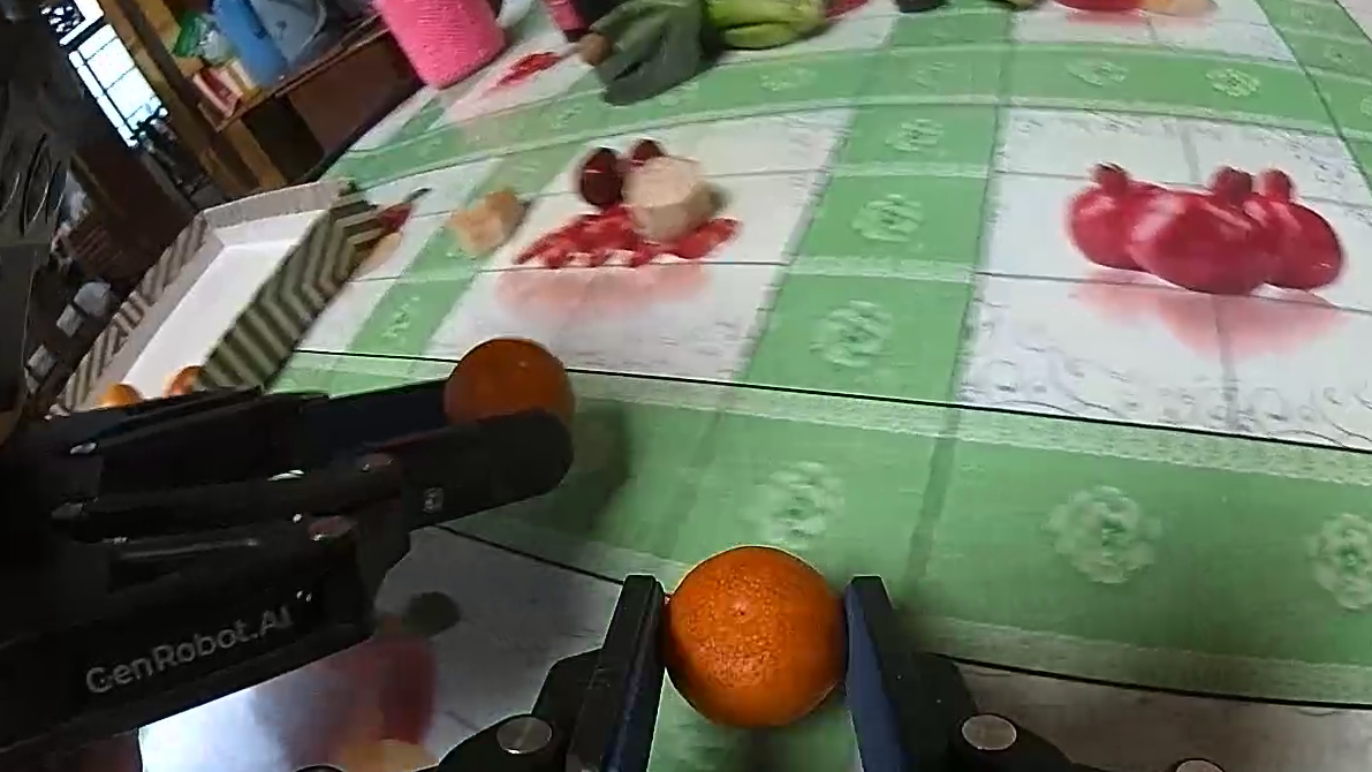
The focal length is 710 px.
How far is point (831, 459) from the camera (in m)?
0.163
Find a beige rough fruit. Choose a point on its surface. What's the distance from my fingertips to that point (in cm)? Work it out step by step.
Where the fingertips would meet: at (745, 616), depth ≈ 12.9 cm
Beige rough fruit: at (666, 196), depth ≈ 22.6 cm
Ahead = object depth − fingertip depth = 22.6 − 12.9 = 9.7 cm
Right of the fingertips ≈ -2.5 cm
Down from the fingertips ≈ -11.1 cm
Distance = √(ahead² + right² + down²) = √(9.7² + (-2.5)² + (-11.1)²) = 15.0 cm
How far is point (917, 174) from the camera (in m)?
0.219
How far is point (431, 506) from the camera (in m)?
0.126
